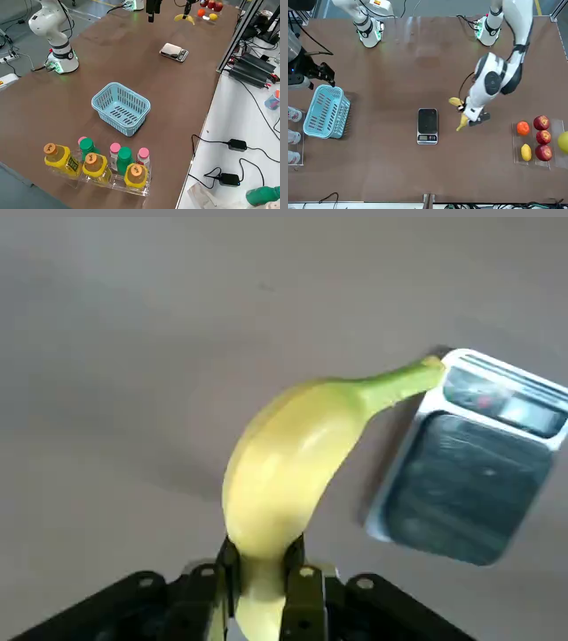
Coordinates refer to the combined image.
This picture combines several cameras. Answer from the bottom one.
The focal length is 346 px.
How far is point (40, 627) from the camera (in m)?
0.08
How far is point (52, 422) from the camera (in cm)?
32.0
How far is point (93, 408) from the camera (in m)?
0.32
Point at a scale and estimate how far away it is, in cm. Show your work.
Pixel: (470, 482)
Endpoints: (423, 551), (516, 367)
Apparent size = sqrt((516 - 423)**2 + (551 - 367)**2) = 206 px
True size ~ 20.1 cm
Distance from the camera = focal length * true size / apparent size = 346 * 20.1 / 206 = 33.8 cm
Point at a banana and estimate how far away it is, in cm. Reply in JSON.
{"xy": [293, 456], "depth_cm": 11.9}
